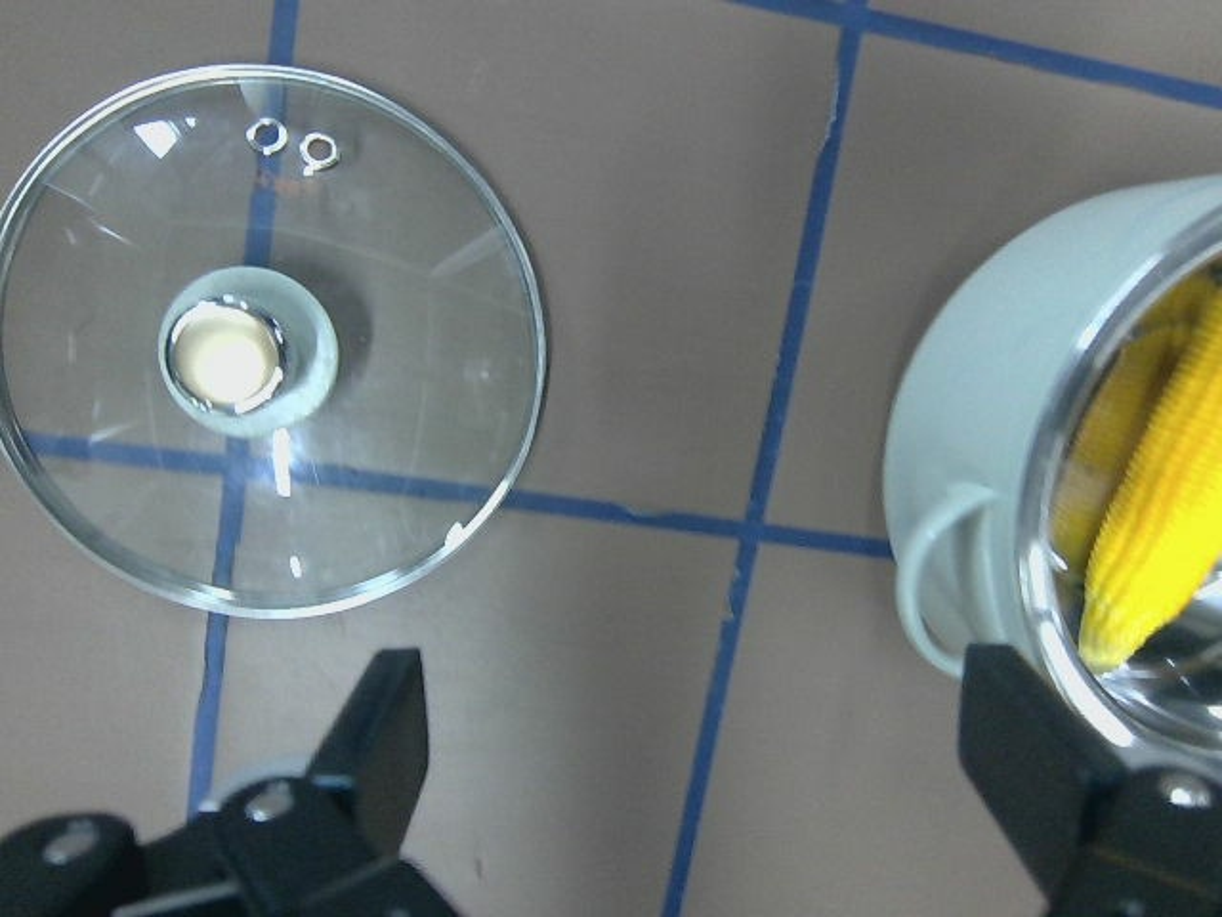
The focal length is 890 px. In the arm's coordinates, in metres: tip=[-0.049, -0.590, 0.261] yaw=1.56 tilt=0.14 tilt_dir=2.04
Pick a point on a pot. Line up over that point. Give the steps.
Pot: pixel (974, 440)
Going straight down, the gripper lands at: (593, 462)
Error right in the picture ~ 0.127 m
Error up in the picture ~ 0.019 m
Picture right, in the arm's axes = (cos(yaw), sin(yaw)) = (cos(1.56), sin(1.56)) = (0.011, 1.000)
Picture up, in the arm's axes = (-sin(yaw), cos(yaw)) = (-1.000, 0.011)
Move = error right * picture right + error up * picture up = 0.127 * (0.011, 1.000) + 0.019 * (-1.000, 0.011) = (-0.018, 0.127) m
New position = tip + move = (-0.049, -0.590) + (-0.018, 0.127) = (-0.067, -0.463) m
Length of the move = sqrt((-0.018)**2 + 0.127**2) = 0.128 m
Lined up before moving (within 0.02 m)? 0.128 >= 0.02, so no
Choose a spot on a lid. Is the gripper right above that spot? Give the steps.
Lid: pixel (382, 383)
Going straight down, the gripper lands at: (593, 462)
Error right in the picture ~ -0.093 m
Error up in the picture ~ 0.038 m
Picture right, in the arm's axes = (cos(yaw), sin(yaw)) = (cos(1.56), sin(1.56)) = (0.011, 1.000)
Picture up, in the arm's axes = (-sin(yaw), cos(yaw)) = (-1.000, 0.011)
Move = error right * picture right + error up * picture up = -0.093 * (0.011, 1.000) + 0.038 * (-1.000, 0.011) = (-0.039, -0.093) m
New position = tip + move = (-0.049, -0.590) + (-0.039, -0.093) = (-0.088, -0.683) m
Length of the move = sqrt((-0.039)**2 + (-0.093)**2) = 0.101 m
Lined up (within 0.02 m)? 0.101 >= 0.02, so no
